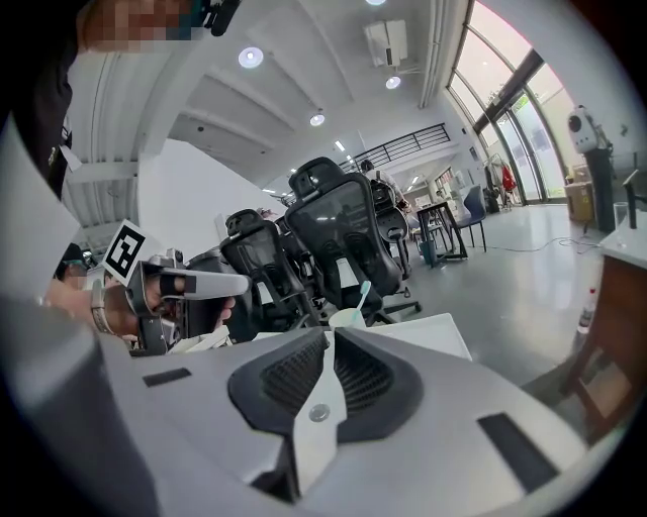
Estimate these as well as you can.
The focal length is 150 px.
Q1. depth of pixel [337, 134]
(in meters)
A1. 4.80 m

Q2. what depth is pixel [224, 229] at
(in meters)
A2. 2.39 m

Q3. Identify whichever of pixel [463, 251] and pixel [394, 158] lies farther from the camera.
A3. Pixel [394, 158]

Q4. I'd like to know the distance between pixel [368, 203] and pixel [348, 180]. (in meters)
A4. 0.14 m

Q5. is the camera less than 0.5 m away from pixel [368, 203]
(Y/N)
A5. N

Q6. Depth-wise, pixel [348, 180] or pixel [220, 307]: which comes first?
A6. Pixel [220, 307]

